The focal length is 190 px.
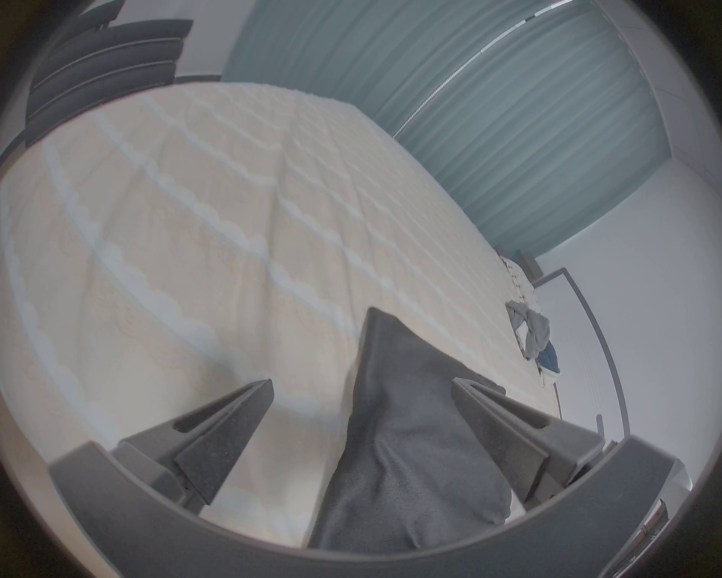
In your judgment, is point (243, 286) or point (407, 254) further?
point (407, 254)

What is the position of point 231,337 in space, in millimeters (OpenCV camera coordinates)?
(-79, 29, 105)

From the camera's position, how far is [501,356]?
39.7 centimetres

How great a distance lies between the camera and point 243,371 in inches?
3.95

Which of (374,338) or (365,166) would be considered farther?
(365,166)

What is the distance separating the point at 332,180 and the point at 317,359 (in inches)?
9.86

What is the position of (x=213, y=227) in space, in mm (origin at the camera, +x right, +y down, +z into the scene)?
(-112, -47, 125)

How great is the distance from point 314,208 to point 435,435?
0.264 meters

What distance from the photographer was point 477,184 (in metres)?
1.233

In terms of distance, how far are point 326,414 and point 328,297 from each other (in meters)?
0.092

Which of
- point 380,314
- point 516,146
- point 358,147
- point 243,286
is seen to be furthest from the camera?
point 516,146

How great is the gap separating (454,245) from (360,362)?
48.3 cm

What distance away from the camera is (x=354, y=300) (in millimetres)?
187

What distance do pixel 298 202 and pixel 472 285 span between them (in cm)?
45.0

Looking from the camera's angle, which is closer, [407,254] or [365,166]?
[407,254]

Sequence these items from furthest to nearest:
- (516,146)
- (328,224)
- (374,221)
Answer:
1. (516,146)
2. (374,221)
3. (328,224)

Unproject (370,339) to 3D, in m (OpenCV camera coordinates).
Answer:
(0.009, 0.044, 0.166)

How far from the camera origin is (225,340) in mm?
102

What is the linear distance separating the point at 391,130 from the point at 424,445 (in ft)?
5.248

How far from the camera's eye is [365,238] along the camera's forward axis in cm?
24.7

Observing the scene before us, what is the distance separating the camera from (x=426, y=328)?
243 mm

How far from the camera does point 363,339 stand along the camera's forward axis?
173 mm

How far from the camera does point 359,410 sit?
0.422ft
